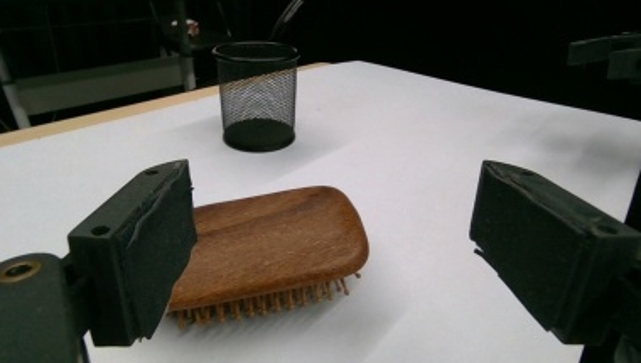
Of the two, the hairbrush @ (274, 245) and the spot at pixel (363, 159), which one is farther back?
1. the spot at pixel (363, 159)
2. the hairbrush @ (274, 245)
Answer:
1
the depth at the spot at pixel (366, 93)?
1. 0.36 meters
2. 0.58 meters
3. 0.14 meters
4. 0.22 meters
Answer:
2
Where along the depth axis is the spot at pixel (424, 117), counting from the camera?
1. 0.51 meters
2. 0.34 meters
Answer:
1
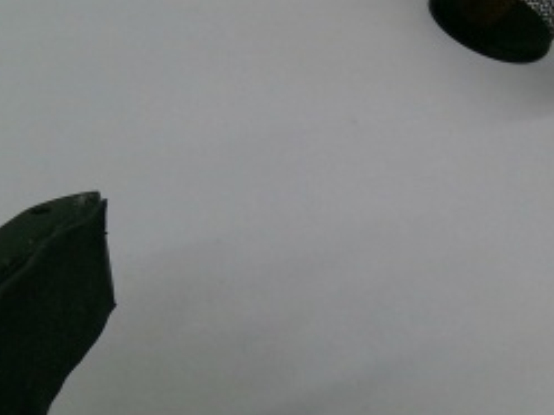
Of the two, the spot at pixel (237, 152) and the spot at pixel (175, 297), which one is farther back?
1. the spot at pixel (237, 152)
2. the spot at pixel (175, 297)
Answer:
1
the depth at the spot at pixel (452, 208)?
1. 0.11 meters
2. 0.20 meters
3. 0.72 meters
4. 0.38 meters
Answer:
2
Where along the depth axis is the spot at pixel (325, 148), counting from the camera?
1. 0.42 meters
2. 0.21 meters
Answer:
2
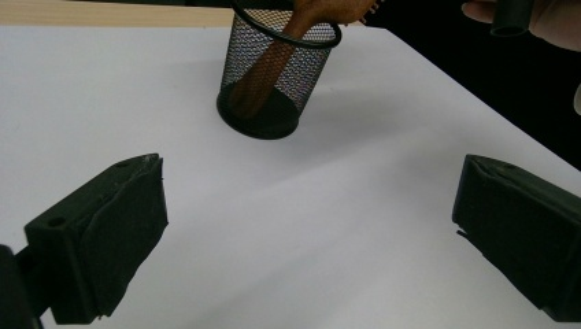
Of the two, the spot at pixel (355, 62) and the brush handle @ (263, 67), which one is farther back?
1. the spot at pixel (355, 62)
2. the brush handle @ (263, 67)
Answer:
1
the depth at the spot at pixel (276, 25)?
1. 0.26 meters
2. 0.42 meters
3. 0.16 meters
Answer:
1
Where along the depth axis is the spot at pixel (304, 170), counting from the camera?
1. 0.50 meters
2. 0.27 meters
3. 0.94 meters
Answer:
2
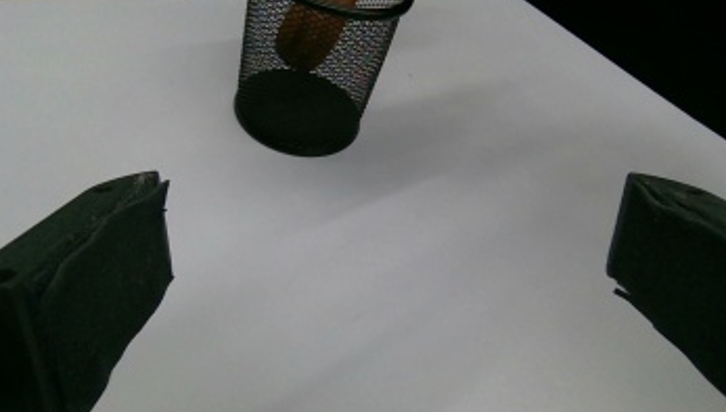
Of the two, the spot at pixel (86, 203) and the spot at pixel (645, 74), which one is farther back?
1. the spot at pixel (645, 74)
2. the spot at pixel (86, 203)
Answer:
1
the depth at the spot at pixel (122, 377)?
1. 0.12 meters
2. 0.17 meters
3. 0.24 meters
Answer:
2
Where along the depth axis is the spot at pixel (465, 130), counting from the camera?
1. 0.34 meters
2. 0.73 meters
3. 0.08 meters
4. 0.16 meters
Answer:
1
